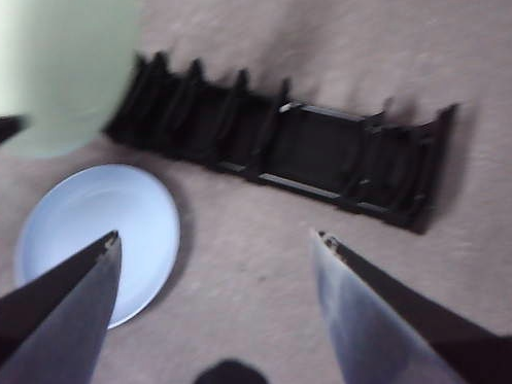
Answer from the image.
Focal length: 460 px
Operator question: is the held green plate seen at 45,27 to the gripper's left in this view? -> yep
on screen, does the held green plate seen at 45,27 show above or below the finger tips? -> above
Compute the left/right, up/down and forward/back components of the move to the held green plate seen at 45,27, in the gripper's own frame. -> 13.3 cm left / 3.5 cm up / 25.2 cm forward
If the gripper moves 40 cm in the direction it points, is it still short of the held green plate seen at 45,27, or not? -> nope
